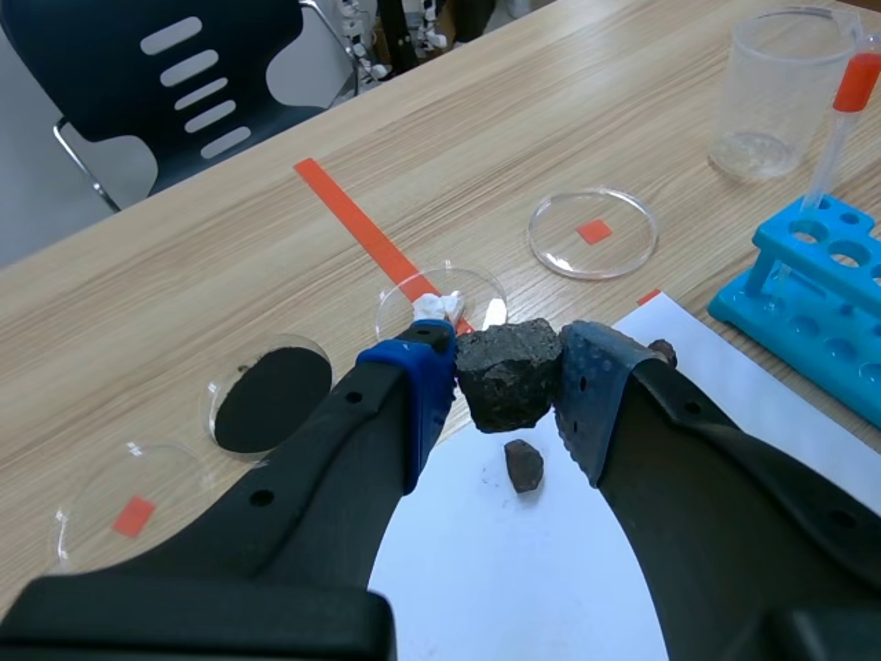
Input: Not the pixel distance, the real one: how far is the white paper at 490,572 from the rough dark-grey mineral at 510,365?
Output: roughly 182 mm
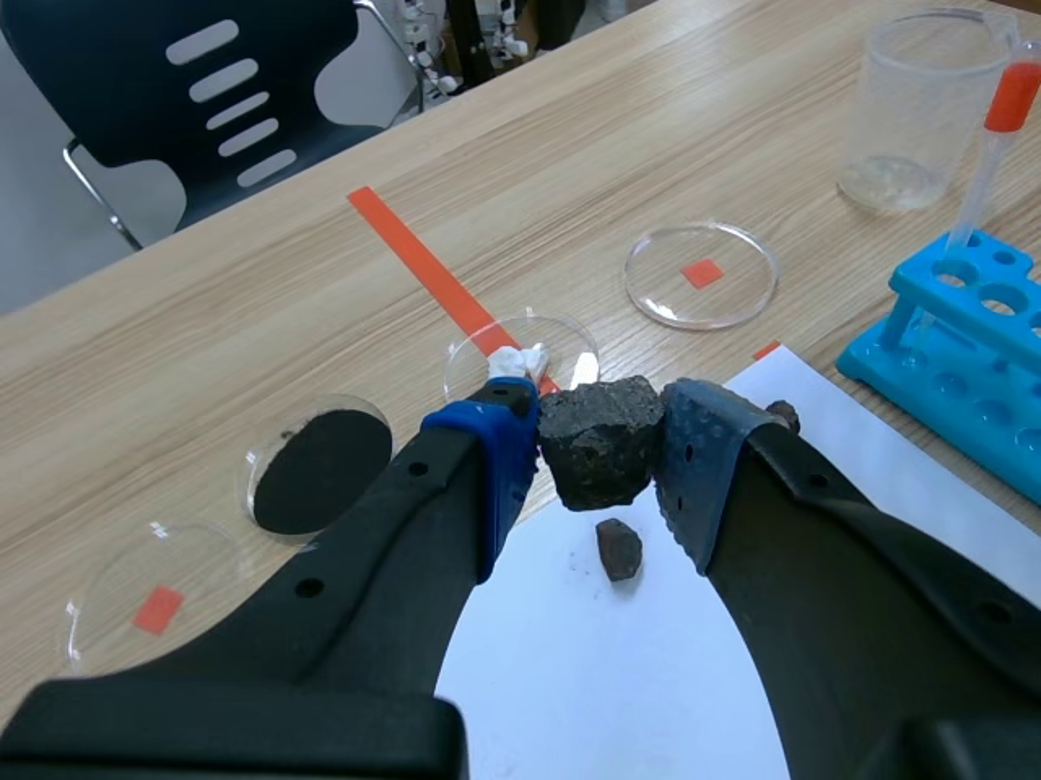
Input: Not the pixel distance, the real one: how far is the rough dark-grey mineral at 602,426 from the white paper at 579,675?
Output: roughly 183 mm
